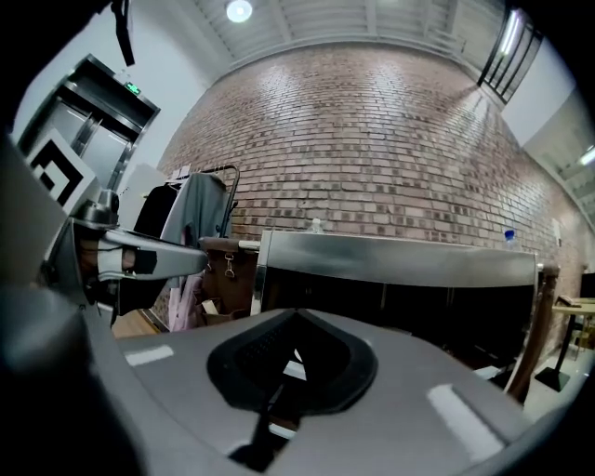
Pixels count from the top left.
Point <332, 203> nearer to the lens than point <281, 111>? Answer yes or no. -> yes
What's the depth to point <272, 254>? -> 11.3 in
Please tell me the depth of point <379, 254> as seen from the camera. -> 8.6 in
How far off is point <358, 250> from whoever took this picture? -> 9.1 in
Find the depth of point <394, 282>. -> 8.0 in
